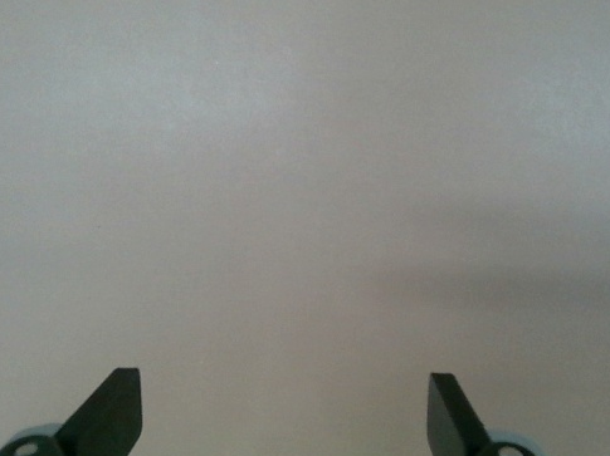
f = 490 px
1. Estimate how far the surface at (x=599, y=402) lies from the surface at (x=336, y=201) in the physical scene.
17.7 inches.
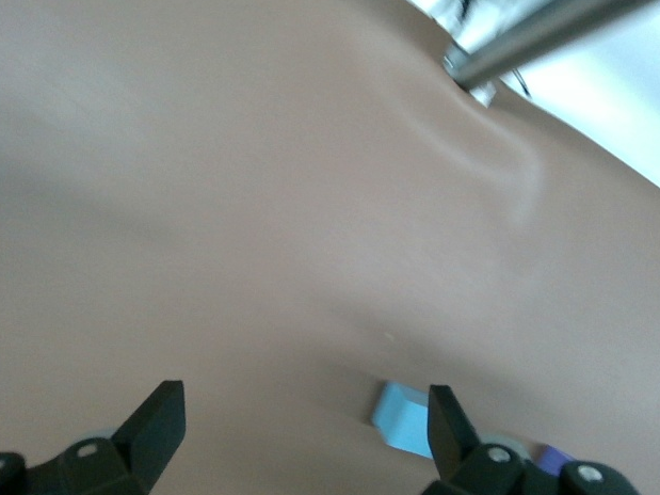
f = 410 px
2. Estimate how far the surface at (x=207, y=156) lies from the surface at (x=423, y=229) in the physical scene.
10.9 inches.
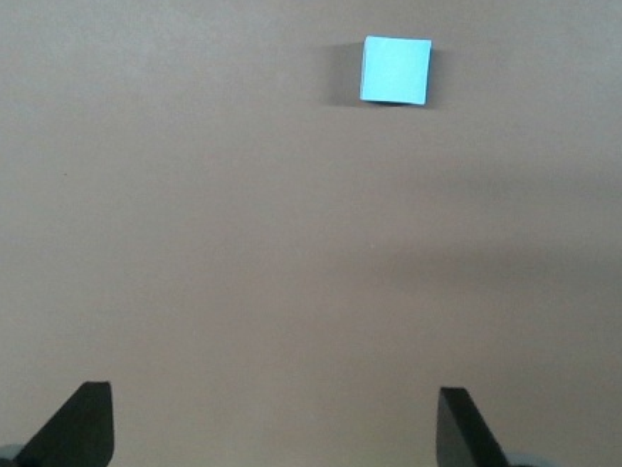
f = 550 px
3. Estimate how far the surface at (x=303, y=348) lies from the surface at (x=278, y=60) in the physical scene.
12.9 inches.
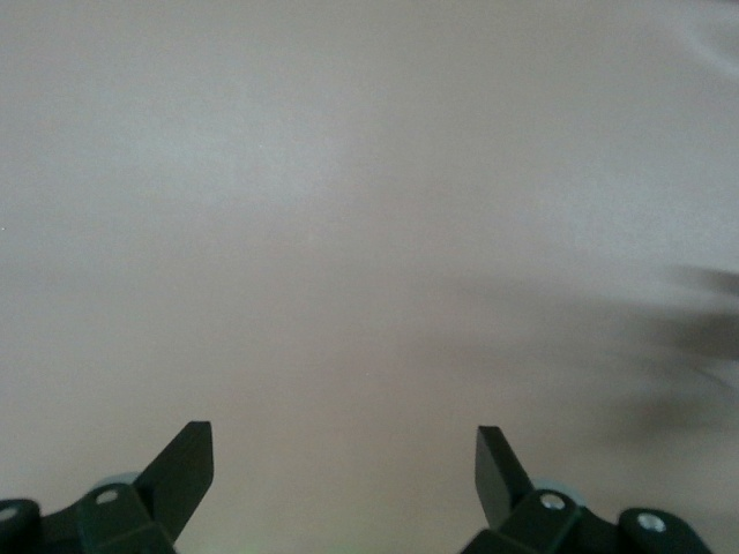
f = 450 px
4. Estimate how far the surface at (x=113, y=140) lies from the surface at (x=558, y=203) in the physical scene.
24.0 inches.
